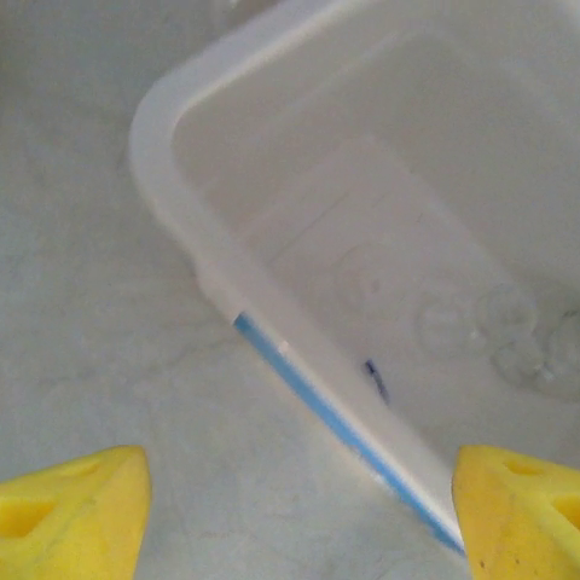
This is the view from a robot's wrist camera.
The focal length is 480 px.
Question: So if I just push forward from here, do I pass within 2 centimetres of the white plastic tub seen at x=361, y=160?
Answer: No.

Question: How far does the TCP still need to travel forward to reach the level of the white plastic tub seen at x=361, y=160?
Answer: Looks like 0.304 metres.

